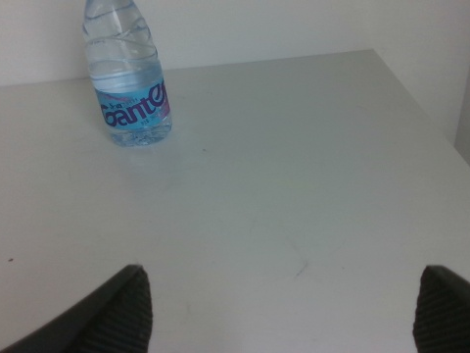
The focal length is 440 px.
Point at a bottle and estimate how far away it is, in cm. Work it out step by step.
Location: (120, 50)
Opposite edges: (91, 78), (160, 62)
Apparent span = √((160 − 91)² + (78 − 62)²) = 71 px
Real span ≈ 6.7 cm
Distance = focal length × real span ÷ apparent span = 440 × 6.7 ÷ 71 = 41.5 cm
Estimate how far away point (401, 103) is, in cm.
50.8
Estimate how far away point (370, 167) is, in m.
0.406
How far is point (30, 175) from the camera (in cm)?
43.1
